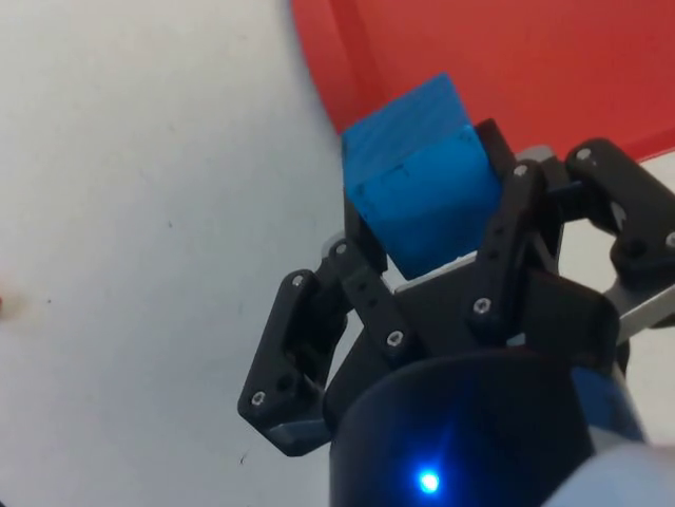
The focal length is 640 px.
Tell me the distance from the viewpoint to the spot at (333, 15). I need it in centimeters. 34.2 cm
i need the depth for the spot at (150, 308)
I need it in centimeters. 48.5 cm
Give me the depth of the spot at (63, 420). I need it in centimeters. 54.9 cm
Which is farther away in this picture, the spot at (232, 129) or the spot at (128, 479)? The spot at (128, 479)
